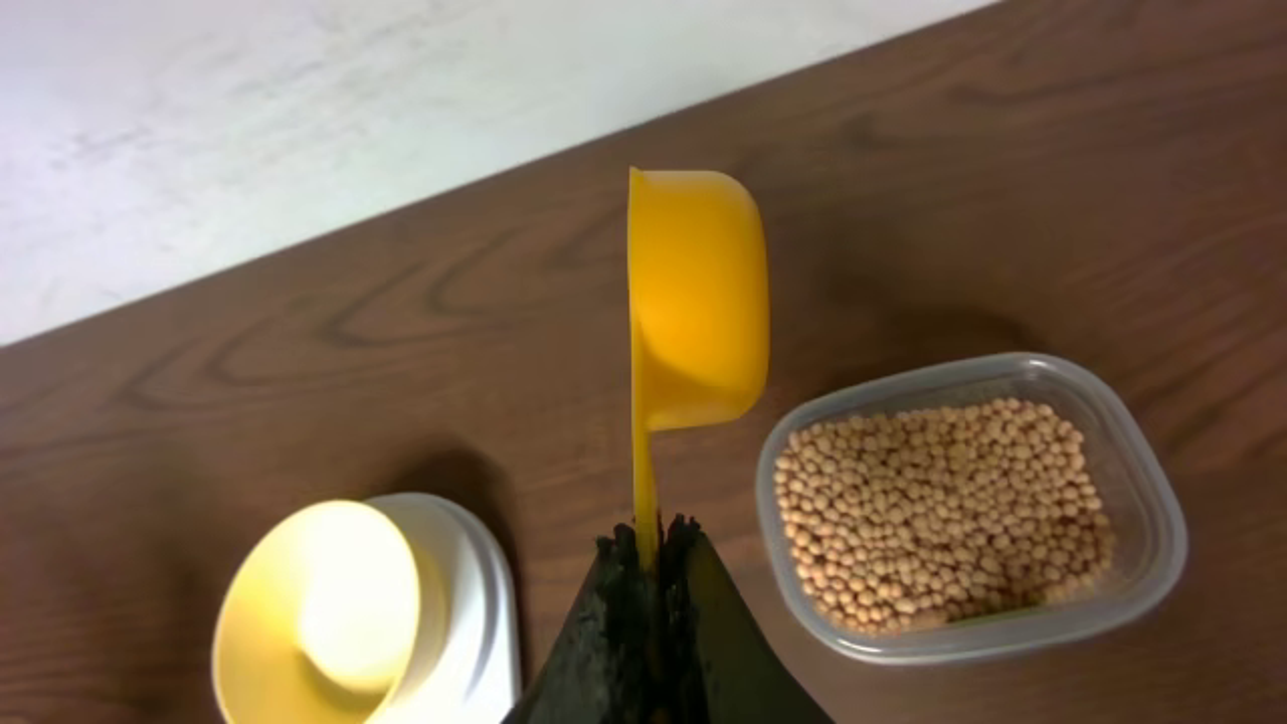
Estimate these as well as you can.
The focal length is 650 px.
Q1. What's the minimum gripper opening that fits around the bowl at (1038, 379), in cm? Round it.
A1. 16cm

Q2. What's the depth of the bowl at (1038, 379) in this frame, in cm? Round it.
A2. 30cm

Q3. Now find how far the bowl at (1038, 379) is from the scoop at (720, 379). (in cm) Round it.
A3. 25cm

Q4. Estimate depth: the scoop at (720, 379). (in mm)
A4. 110mm

